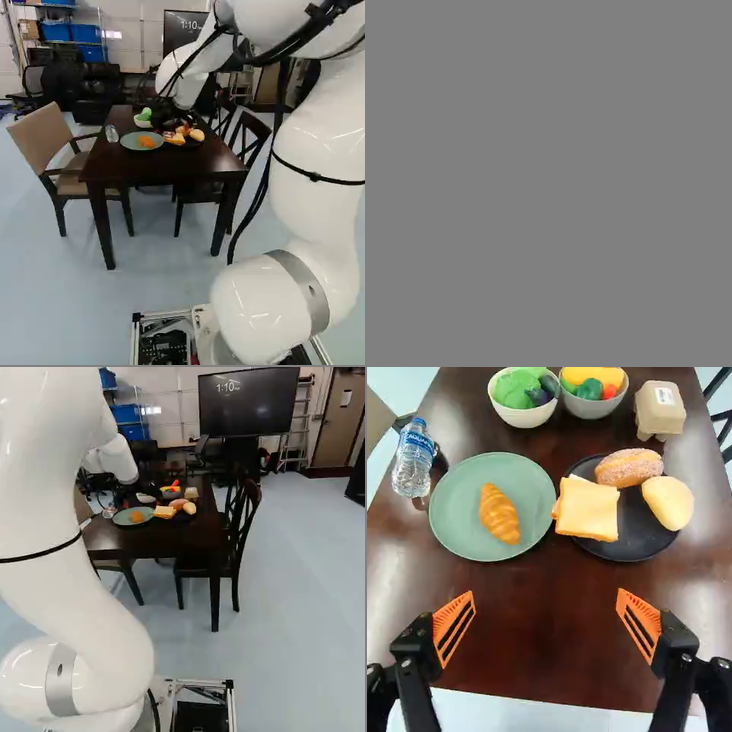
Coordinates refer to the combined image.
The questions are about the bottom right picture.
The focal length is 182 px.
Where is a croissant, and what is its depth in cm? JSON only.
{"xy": [499, 514], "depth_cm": 33.0}
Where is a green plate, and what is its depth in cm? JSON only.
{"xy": [454, 523], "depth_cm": 36.8}
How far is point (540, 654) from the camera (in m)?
0.298
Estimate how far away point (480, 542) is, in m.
0.355
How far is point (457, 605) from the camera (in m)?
0.151
